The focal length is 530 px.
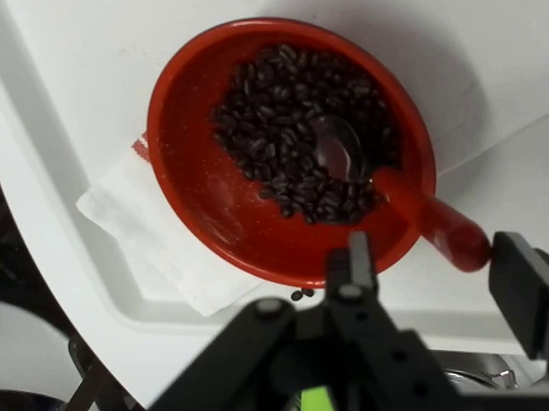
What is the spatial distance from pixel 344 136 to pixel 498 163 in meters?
0.091

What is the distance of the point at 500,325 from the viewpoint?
1.142 ft

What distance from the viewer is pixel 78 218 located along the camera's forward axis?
1.405 feet

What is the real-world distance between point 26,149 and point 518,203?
343mm

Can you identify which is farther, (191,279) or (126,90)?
(191,279)

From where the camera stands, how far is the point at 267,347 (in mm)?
105

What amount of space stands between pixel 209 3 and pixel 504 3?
0.169 meters

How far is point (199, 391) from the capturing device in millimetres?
94

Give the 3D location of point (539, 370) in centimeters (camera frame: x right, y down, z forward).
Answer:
(19.2, 12.0, 36.6)

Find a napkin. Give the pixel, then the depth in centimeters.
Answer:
[521,69], 26.1 centimeters

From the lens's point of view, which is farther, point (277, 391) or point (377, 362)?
point (277, 391)

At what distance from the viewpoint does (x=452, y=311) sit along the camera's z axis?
1.200 feet

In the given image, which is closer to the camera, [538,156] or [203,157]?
[538,156]

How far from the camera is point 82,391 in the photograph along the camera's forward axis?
3.710ft

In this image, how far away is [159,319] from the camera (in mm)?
460

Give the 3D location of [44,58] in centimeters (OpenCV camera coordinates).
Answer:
(-16.1, -10.4, 39.6)

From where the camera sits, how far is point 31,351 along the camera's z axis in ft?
4.116

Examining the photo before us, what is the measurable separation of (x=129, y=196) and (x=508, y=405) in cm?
34.9
